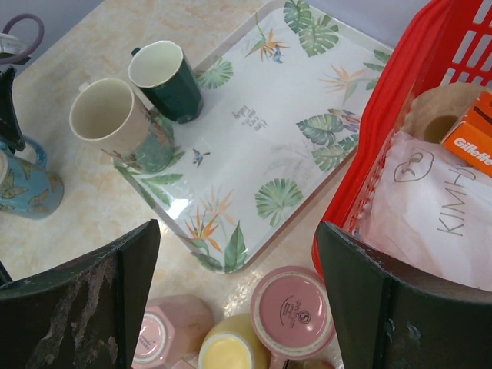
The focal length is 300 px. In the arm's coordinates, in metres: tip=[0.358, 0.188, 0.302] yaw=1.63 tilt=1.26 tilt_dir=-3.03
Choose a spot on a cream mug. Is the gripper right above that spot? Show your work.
Cream mug: at (231, 346)
Spot straight below the gripper: (273, 279)
Offset right in the picture ≈ -0.037 m
Offset up in the picture ≈ -0.073 m
Picture right, in the arm's axes = (cos(yaw), sin(yaw)) = (cos(1.63), sin(1.63)) = (-0.059, 0.998)
Picture up, in the arm's axes = (-sin(yaw), cos(yaw)) = (-0.998, -0.059)
Move = offset right × picture right + offset up × picture up = -0.037 × (-0.059, 0.998) + (-0.073) × (-0.998, -0.059) = (0.075, -0.033) m
New position = tip + move = (0.358, 0.188) + (0.075, -0.033) = (0.433, 0.155) m
Distance to move = √(0.075² + (-0.033)²) = 0.082 m
Lined up (within 0.02 m)? 0.082 ≥ 0.02, so no
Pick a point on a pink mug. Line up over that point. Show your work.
Pink mug: at (290, 314)
Spot straight below the gripper: (273, 279)
Offset right in the picture ≈ 0.023 m
Offset up in the picture ≈ -0.042 m
Picture right, in the arm's axes = (cos(yaw), sin(yaw)) = (cos(1.63), sin(1.63)) = (-0.059, 0.998)
Picture up, in the arm's axes = (-sin(yaw), cos(yaw)) = (-0.998, -0.059)
Move = offset right × picture right + offset up × picture up = 0.023 × (-0.059, 0.998) + (-0.042) × (-0.998, -0.059) = (0.041, 0.025) m
New position = tip + move = (0.358, 0.188) + (0.041, 0.025) = (0.399, 0.213) m
Distance to move = √(0.041² + 0.025²) = 0.048 m
Lined up to begin with (within 0.02 m)? 0.048 ≥ 0.02, so no
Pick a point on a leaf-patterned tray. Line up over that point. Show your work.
Leaf-patterned tray: at (287, 84)
Spot straight below the gripper: (273, 279)
Offset right in the picture ≈ 0.034 m
Offset up in the picture ≈ 0.311 m
Picture right, in the arm's axes = (cos(yaw), sin(yaw)) = (cos(1.63), sin(1.63)) = (-0.059, 0.998)
Picture up, in the arm's axes = (-sin(yaw), cos(yaw)) = (-0.998, -0.059)
Move = offset right × picture right + offset up × picture up = 0.034 × (-0.059, 0.998) + 0.311 × (-0.998, -0.059) = (-0.312, 0.016) m
New position = tip + move = (0.358, 0.188) + (-0.312, 0.016) = (0.046, 0.204) m
Distance to move = √((-0.312)² + 0.016²) = 0.312 m
Lined up to begin with (within 0.02 m)? 0.312 ≥ 0.02, so no
